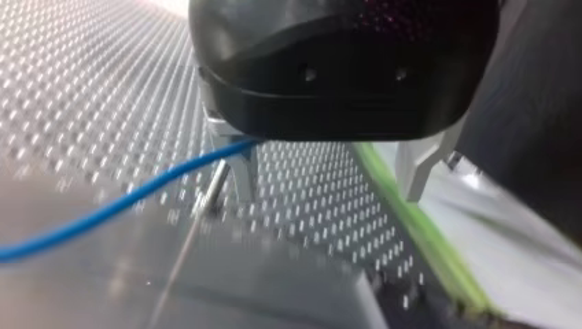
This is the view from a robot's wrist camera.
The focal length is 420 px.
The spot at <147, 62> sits 0.470 metres from the camera.
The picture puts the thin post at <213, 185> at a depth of 0.266 metres.
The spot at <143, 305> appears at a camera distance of 0.182 metres.
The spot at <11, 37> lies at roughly 0.360 metres from the camera.
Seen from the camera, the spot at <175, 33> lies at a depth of 0.652 metres.
